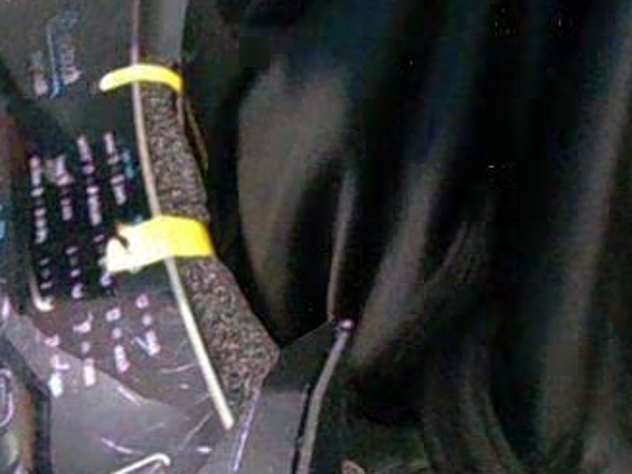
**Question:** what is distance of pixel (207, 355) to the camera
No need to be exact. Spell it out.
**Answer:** Twenty-two centimetres.

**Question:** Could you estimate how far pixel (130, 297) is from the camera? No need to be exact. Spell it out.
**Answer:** Twenty-four centimetres.

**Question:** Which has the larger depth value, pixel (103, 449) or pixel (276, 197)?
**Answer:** Pixel (276, 197).

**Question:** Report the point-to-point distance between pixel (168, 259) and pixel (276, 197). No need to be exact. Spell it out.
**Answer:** Four centimetres.

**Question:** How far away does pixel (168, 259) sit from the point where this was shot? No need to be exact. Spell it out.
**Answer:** Twenty-five centimetres.

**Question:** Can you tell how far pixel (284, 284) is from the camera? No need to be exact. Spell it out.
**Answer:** Twenty-eight centimetres.

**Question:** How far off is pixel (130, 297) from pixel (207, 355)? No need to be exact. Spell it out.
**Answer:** Four centimetres.

